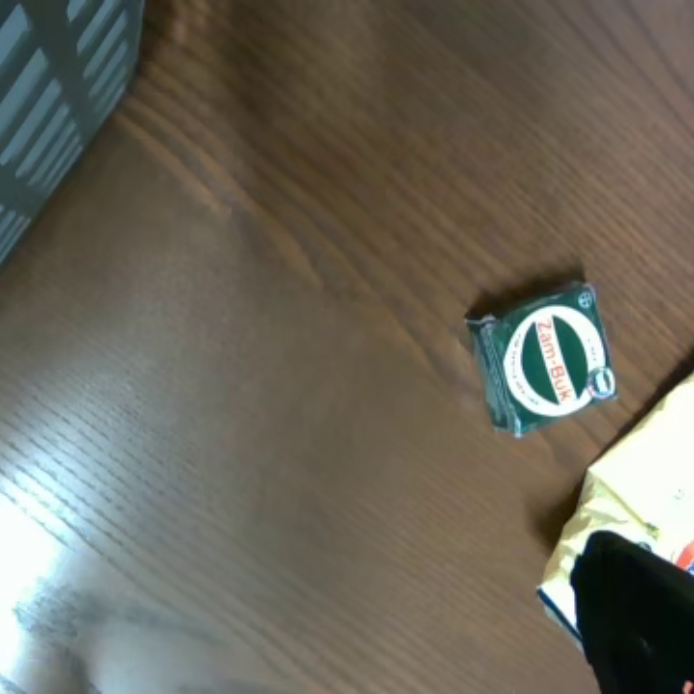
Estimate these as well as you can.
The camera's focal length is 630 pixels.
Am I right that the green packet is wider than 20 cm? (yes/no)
no

